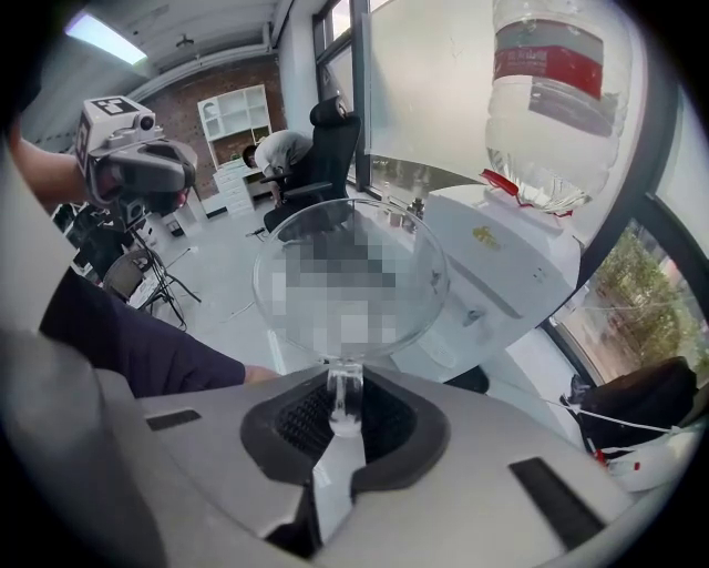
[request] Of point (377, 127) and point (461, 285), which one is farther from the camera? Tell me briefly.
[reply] Measured from the camera, the farther of point (461, 285) and point (377, 127) is point (377, 127).
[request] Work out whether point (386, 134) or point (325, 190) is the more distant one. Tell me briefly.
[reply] Given point (386, 134) and point (325, 190), the farther one from the lens is point (386, 134).
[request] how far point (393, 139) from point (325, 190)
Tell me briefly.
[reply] distance from point (393, 139) to point (325, 190) is roughly 797 millimeters
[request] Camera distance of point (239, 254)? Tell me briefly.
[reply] The camera sees point (239, 254) at a depth of 1578 millimeters.
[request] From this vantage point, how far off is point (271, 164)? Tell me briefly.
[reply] Along the camera's viewing axis, point (271, 164) is 1154 millimeters out.
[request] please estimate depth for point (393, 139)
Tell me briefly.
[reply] Seen from the camera, point (393, 139) lies at a depth of 1026 millimeters.
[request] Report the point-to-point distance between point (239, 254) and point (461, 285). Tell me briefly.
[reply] The straight-line distance between point (239, 254) and point (461, 285) is 1950 millimeters.
